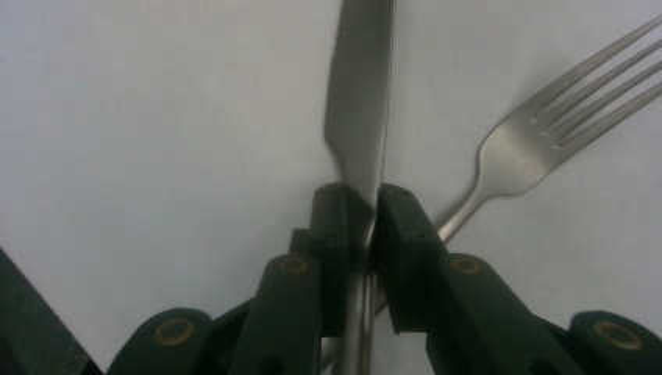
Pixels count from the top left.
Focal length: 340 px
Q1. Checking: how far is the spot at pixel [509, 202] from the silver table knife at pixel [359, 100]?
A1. Best guess: 6.3cm.

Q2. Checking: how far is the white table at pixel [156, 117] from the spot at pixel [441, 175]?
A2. Best guess: 9.5cm.

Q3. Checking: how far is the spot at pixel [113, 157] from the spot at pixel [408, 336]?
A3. Best guess: 11.2cm.

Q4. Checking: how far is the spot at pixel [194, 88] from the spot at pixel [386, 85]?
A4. Best guess: 6.1cm.

